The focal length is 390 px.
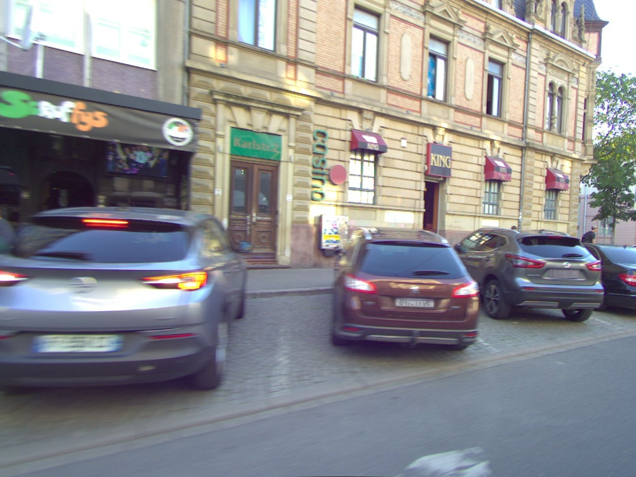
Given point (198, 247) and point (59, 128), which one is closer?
point (198, 247)

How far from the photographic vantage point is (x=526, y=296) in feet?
20.3

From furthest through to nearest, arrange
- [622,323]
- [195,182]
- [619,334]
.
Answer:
[195,182] → [622,323] → [619,334]

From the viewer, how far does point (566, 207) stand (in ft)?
62.1

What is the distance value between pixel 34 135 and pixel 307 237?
22.4 ft

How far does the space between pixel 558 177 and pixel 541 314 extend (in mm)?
13596

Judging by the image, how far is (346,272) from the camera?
461cm

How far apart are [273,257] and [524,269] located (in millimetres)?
7184

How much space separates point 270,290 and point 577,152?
19170 mm

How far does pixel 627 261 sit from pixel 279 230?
8.47 metres

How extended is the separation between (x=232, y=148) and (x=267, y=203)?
1.81 meters

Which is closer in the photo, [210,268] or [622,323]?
[210,268]

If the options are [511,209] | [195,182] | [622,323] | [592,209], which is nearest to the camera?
[622,323]

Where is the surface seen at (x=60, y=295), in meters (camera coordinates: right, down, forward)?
(-1.78, 0.38, 2.84)

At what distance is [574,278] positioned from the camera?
20.4 ft

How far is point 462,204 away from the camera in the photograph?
1551cm

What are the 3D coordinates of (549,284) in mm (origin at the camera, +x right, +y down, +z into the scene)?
(3796, 723, 6177)

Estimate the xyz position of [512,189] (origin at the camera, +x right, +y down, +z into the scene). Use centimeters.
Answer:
(871, -214, 1696)

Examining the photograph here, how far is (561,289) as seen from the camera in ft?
20.4

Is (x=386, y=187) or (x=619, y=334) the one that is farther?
(x=386, y=187)

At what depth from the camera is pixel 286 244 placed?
11684 millimetres

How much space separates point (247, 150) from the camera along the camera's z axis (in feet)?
36.5

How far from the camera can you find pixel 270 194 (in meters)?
11.7
